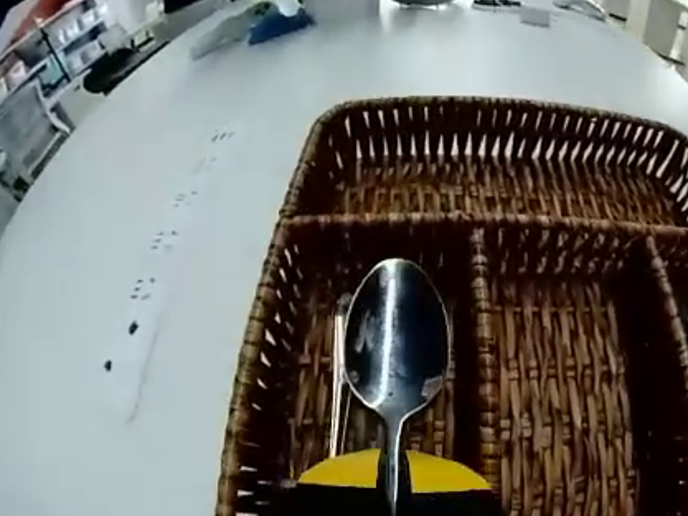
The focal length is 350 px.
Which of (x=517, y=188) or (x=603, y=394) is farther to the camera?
(x=517, y=188)

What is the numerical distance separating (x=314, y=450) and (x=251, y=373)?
0.047 m

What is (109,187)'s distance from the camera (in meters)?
0.338

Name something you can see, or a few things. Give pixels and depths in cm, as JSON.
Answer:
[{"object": "wicker tray", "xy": [508, 168], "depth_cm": 20.1}, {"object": "spoon", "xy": [396, 350], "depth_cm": 11.7}, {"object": "white counter", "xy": [146, 185], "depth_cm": 30.9}]

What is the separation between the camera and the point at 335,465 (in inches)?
3.49

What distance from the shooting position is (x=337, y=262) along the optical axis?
0.161 meters

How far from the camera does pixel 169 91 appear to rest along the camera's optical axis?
18.79 inches

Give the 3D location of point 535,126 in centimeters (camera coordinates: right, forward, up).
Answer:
(11.5, 18.2, 8.5)

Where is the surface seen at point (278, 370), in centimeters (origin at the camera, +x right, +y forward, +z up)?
(-2.8, 13.8, -4.6)

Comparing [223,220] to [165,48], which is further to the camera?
[165,48]

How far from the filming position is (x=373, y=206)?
201 mm

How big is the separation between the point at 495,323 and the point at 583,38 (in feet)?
1.677

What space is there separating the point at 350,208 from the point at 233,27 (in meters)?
0.595

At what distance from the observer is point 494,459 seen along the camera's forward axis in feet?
0.318

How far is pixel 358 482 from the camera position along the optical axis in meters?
0.079

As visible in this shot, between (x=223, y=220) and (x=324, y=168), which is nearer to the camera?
(x=324, y=168)

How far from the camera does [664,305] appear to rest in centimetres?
9.5

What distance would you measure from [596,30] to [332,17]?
0.458m
